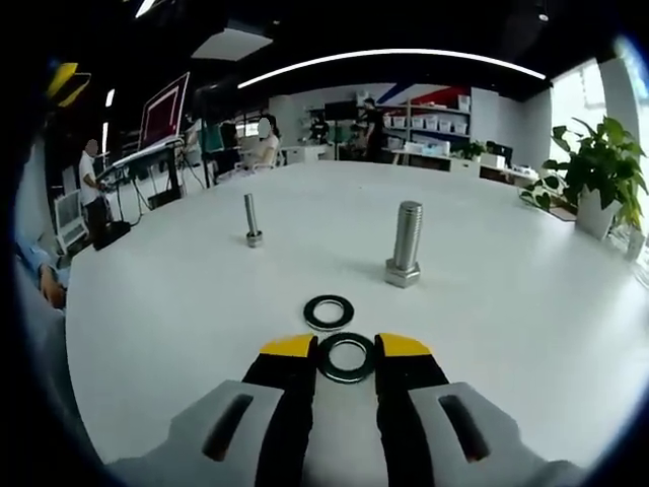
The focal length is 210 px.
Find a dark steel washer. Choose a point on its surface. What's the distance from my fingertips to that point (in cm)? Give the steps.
Where the fingertips would meet: pixel (355, 329), depth ≈ 12.8 cm
Dark steel washer: pixel (316, 324), depth ≈ 12.6 cm
Forward = object depth - fingertip depth = 12.6 - 12.8 = -0.2 cm
Right of the fingertips ≈ -2.4 cm
Down from the fingertips ≈ -0.4 cm
Straight-line distance = sqrt(forward^2 + right^2 + down^2) = sqrt((-0.2)^2 + (-2.4)^2 + (-0.4)^2) = 2.4 cm
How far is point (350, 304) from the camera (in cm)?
14.2
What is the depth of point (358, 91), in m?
3.859
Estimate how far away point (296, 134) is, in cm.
458.6
